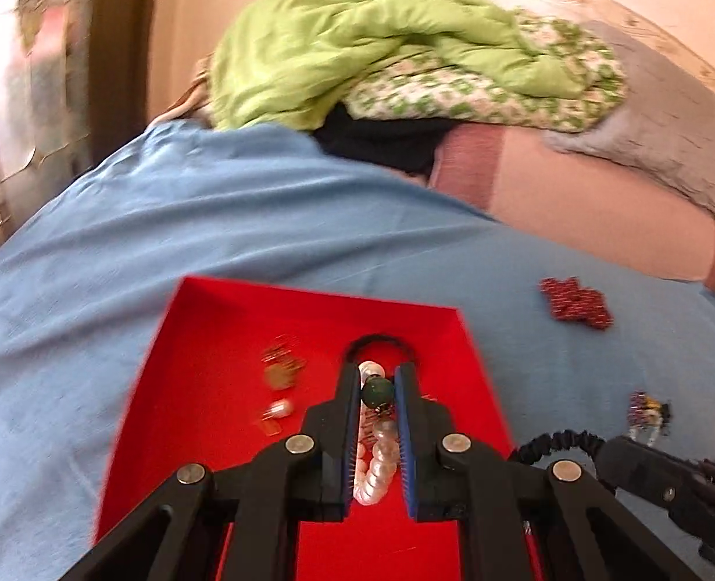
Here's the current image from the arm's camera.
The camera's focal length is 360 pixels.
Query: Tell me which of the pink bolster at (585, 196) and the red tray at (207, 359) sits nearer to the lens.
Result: the red tray
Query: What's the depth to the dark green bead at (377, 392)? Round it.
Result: roughly 12 centimetres
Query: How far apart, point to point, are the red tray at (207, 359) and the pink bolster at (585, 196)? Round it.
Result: roughly 67 centimetres
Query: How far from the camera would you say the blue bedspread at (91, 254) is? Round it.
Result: roughly 29 centimetres
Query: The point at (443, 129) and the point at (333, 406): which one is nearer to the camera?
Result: the point at (333, 406)
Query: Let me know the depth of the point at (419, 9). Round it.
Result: roughly 49 centimetres
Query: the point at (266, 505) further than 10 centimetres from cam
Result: no
